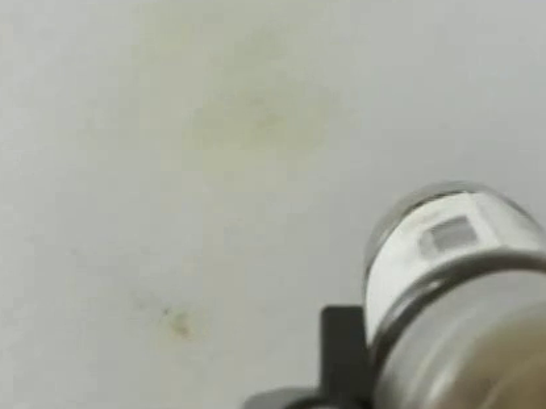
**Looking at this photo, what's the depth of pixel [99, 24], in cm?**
Looks like 25.2 cm.

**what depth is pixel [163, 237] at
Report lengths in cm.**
Somewhere near 26.3 cm.

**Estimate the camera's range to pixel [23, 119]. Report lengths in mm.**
It's 258 mm away.

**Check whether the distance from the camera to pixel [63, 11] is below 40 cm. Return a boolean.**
True

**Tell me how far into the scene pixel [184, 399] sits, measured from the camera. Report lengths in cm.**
Roughly 27.2 cm.

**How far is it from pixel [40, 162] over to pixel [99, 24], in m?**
That's roughly 0.040 m.

